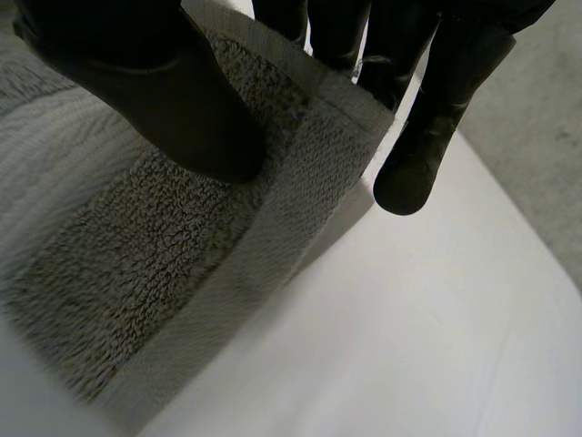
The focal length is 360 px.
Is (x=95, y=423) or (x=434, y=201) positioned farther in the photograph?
(x=434, y=201)

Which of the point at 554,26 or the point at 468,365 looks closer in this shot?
the point at 468,365

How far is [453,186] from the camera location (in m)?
0.456

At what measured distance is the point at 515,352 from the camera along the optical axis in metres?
0.348

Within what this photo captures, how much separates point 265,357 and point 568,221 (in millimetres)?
564

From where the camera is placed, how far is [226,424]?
0.544 feet

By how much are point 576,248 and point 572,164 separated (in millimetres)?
131

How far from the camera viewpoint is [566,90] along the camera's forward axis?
0.490 m

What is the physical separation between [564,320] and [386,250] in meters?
0.340

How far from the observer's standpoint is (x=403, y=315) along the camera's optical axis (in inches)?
10.72

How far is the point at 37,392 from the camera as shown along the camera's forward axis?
0.133m

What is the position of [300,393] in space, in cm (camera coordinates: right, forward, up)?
(0.7, 19.5, -9.7)

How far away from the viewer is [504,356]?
1.091 feet

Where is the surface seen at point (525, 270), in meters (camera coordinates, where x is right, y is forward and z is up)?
(0.309, 0.463, -0.072)

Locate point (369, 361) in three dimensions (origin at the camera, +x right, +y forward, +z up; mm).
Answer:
(53, 232, -95)

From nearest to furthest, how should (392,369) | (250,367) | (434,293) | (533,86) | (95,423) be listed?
(95,423) < (250,367) < (392,369) < (434,293) < (533,86)

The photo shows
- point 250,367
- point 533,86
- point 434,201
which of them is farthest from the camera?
point 533,86

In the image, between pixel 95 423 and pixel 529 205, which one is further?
pixel 529 205

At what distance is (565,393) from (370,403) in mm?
296

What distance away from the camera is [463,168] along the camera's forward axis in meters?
0.517

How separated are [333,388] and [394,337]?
2.75 inches

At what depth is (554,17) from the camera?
475 mm

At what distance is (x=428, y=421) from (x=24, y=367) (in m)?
0.236
